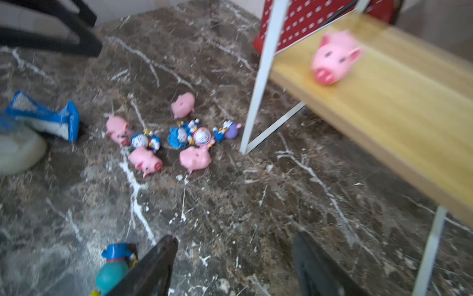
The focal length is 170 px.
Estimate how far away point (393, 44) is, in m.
0.194
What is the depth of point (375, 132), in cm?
12.3
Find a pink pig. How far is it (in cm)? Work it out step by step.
Pixel: (339, 52)
Edge pixels: (316, 80), (350, 34)
Apparent size = sqrt((350 - 316)^2 + (80 - 34)^2) = 57 px
Actual size: about 4.6 cm
Distance = focal length * actual size / apparent size = 170 * 4.6 / 57 = 13.7 cm
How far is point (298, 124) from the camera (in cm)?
33.6
